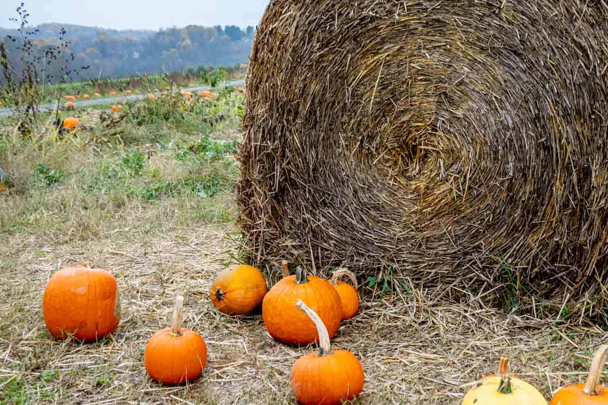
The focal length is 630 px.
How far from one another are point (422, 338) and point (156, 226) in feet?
9.94

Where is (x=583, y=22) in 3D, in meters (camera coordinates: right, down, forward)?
(1.39, -0.90, 3.00)

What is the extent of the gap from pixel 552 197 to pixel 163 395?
2.21 m

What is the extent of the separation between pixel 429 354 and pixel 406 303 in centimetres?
55

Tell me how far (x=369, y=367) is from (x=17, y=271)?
111 inches

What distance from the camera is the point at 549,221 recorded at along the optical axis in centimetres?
338

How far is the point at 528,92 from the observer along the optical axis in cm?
329

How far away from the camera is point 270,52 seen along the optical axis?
12.8 ft

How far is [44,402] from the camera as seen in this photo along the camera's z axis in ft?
9.69

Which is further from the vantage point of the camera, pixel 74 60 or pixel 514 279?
pixel 74 60

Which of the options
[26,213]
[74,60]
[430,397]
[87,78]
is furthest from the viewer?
[87,78]

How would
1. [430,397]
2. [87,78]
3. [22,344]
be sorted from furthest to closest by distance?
1. [87,78]
2. [22,344]
3. [430,397]

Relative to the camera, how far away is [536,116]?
3294 millimetres

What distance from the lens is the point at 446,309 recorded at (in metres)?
3.69

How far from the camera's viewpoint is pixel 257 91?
4.01m

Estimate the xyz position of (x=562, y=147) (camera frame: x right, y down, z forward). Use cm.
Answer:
(137, -29, 323)

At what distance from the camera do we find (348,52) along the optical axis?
12.3 ft

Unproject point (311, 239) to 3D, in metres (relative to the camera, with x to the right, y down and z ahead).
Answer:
(0.05, 0.24, 4.09)

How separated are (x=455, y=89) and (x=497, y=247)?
953 millimetres

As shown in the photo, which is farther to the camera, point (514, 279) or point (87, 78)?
point (87, 78)

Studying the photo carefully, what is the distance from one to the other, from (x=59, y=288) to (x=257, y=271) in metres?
1.11

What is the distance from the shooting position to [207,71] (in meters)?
17.1

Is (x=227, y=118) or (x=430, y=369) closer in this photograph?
(x=430, y=369)
